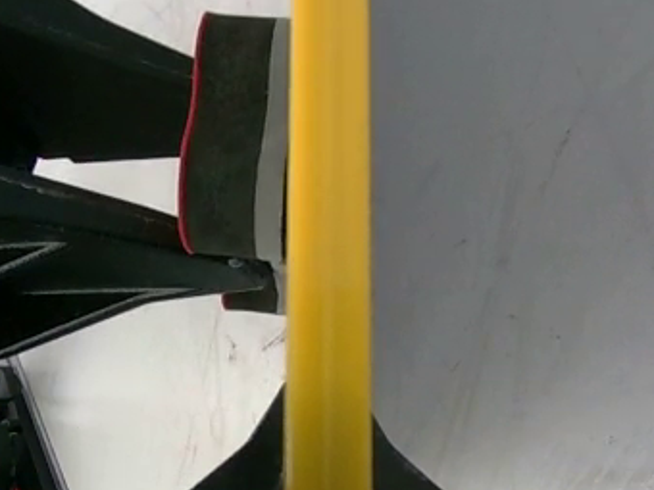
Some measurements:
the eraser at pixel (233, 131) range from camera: 122 millimetres.
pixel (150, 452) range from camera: 446 millimetres.
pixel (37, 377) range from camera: 631 millimetres.
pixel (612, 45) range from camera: 240 millimetres.
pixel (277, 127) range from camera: 121 millimetres.
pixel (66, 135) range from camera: 176 millimetres.
